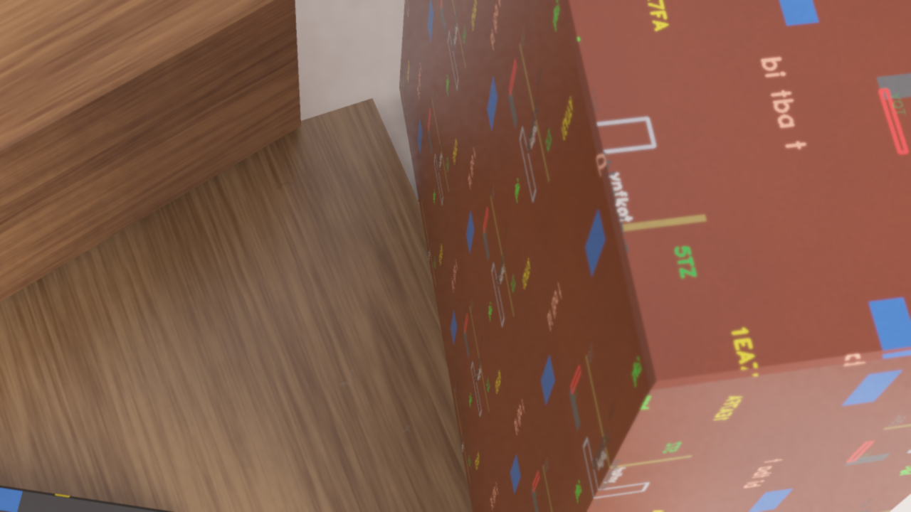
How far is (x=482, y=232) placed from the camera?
320 mm

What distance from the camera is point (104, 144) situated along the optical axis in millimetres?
380

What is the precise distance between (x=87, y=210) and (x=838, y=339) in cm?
24.9

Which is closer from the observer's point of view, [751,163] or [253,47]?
[751,163]

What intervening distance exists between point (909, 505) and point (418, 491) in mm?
128

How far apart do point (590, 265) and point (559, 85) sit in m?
0.03

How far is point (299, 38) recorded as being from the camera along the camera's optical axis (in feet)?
1.49

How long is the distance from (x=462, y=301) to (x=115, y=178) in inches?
3.89

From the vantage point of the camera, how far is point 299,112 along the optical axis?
0.43 meters

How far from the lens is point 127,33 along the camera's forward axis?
1.209 ft

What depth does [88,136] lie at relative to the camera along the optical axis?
37.3 cm

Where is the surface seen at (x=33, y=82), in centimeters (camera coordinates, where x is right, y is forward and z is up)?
(-9.8, 36.1, 4.0)

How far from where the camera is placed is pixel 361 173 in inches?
17.12

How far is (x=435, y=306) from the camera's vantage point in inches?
16.51

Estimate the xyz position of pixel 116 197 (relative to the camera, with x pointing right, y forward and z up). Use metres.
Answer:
(-0.088, 0.405, 0.015)

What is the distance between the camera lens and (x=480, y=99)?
0.991ft

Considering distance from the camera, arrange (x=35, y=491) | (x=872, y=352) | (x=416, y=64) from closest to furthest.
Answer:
(x=872, y=352) → (x=35, y=491) → (x=416, y=64)

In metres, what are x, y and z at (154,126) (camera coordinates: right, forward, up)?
(-0.075, 0.388, 0.032)

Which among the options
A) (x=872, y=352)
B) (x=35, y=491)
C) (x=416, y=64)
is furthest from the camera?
(x=416, y=64)

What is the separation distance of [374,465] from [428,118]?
0.295 ft

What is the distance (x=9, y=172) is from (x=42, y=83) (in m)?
0.02

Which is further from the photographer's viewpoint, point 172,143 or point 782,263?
point 172,143

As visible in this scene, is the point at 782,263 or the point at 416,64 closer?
the point at 782,263
